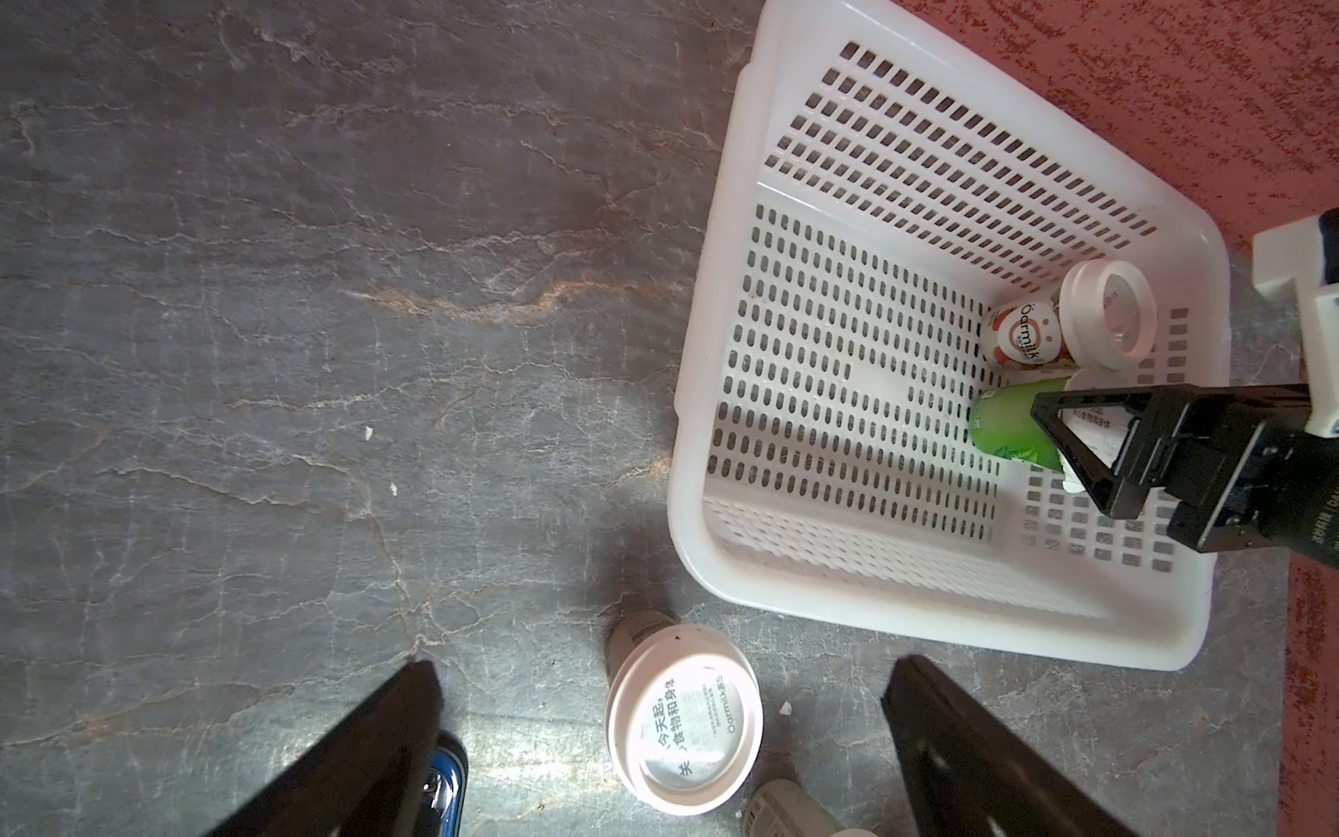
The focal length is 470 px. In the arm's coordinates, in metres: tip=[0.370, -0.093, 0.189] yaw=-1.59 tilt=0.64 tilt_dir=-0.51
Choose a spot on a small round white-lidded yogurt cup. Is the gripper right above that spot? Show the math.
Small round white-lidded yogurt cup: at (685, 704)
Spot straight below the gripper: (559, 539)
Offset right in the image ~ 0.049 m
Offset up in the image ~ -0.062 m
Image right, in the arm's axes = (cos(yaw), sin(yaw)) = (cos(-1.59), sin(-1.59)) = (-0.019, -1.000)
Image up, in the arm's axes = (-sin(yaw), cos(yaw)) = (1.000, -0.019)
Move = offset right * image right + offset up * image up = 0.049 * (-0.019, -1.000) + (-0.062) * (1.000, -0.019) = (-0.063, -0.048) m
New position = tip + move = (0.370, -0.093) + (-0.063, -0.048) = (0.307, -0.141) m
Length of the move = sqrt((-0.063)**2 + (-0.048)**2) = 0.079 m
Lined up (within 0.02 m)? 0.079 >= 0.02, so no
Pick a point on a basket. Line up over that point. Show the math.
Basket: at (913, 193)
Spot straight below the gripper: (559, 539)
Offset right in the image ~ 0.214 m
Offset up in the image ~ 0.200 m
Image right, in the arm's axes = (cos(yaw), sin(yaw)) = (cos(-1.59), sin(-1.59)) = (-0.019, -1.000)
Image up, in the arm's axes = (-sin(yaw), cos(yaw)) = (1.000, -0.019)
Move = offset right * image right + offset up * image up = 0.214 * (-0.019, -1.000) + 0.200 * (1.000, -0.019) = (0.196, -0.218) m
New position = tip + move = (0.370, -0.093) + (0.196, -0.218) = (0.566, -0.311) m
Length of the move = sqrt(0.196**2 + (-0.218)**2) = 0.293 m
Lined up before moving (within 0.02 m)? 0.293 >= 0.02, so no
